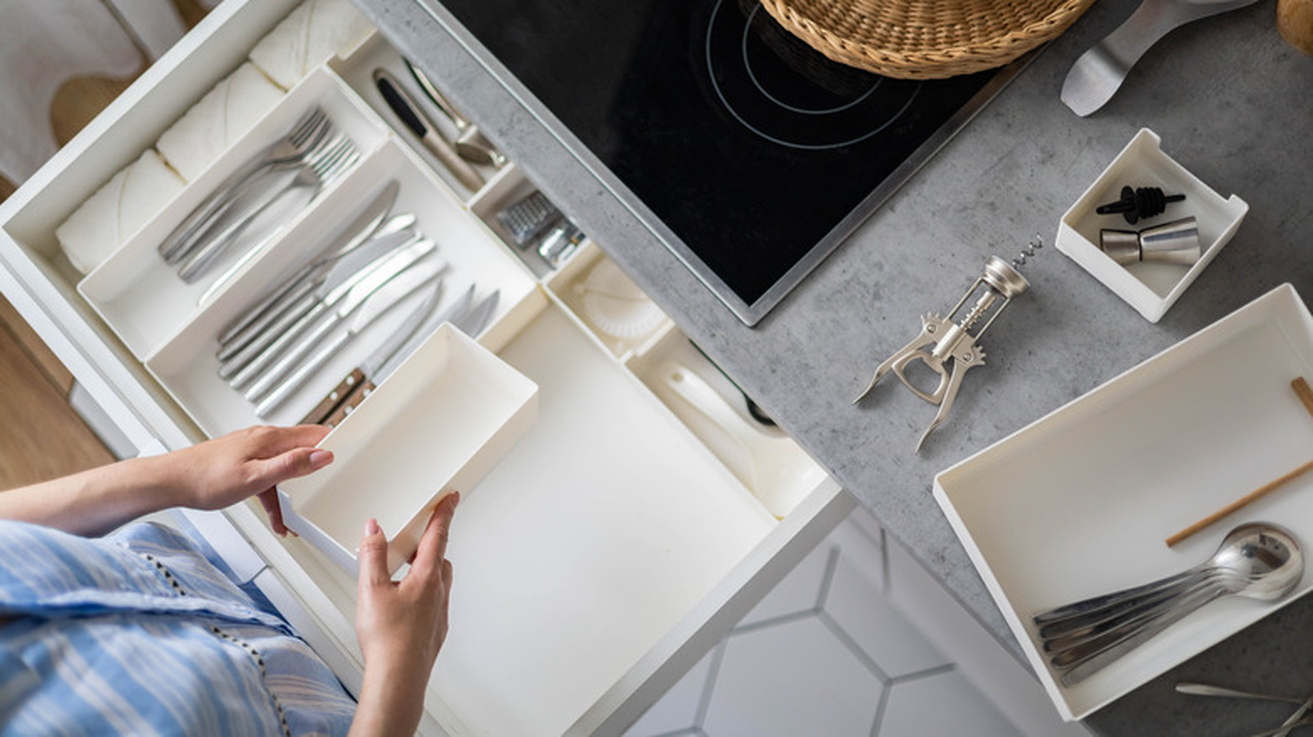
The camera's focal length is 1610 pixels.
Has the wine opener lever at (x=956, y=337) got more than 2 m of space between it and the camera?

nope

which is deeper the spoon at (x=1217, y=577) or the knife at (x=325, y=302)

the knife

